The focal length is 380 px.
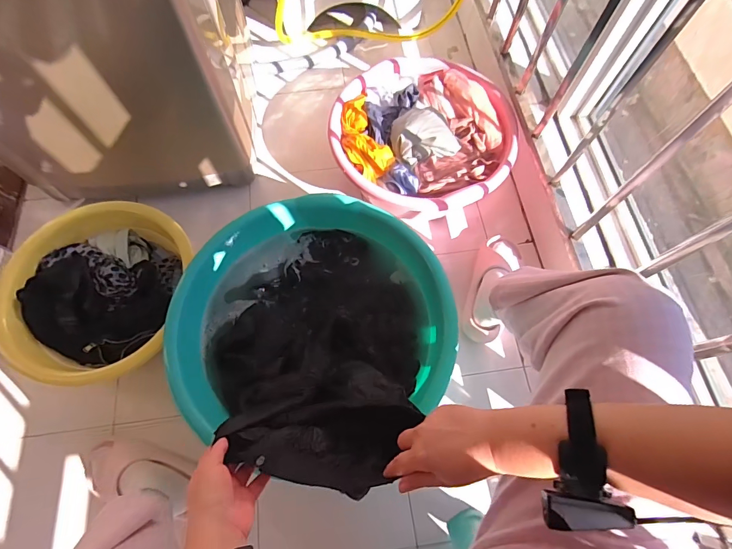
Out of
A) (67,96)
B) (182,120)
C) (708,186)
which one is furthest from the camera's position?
(708,186)

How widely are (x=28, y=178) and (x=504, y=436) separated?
3.736 ft

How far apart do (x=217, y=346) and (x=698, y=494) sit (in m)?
0.721

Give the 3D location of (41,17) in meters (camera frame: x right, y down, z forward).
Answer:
(-0.800, -0.635, 0.948)

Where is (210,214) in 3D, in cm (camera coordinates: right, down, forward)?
(-42.1, -16.1, 103.9)

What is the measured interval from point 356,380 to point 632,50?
2.655 ft

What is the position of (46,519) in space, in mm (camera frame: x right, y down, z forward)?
(-626, 480, 753)

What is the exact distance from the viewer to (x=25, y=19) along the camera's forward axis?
92.3 centimetres

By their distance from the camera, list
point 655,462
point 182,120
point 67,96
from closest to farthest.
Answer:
point 655,462, point 67,96, point 182,120

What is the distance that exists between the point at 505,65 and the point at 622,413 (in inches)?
34.75

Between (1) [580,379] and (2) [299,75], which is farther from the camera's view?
(2) [299,75]

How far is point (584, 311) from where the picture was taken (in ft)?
1.463

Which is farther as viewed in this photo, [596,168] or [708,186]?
[708,186]

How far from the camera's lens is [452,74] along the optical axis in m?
0.928

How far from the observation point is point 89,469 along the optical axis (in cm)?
75.9

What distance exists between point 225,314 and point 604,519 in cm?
68.1

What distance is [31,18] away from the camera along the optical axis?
3.056ft

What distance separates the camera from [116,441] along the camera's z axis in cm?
76.7

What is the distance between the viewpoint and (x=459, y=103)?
2.997 ft

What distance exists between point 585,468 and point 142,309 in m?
0.812

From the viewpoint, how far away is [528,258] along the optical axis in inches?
38.01

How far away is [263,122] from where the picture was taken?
1113 mm

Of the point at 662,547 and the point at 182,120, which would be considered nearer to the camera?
the point at 662,547
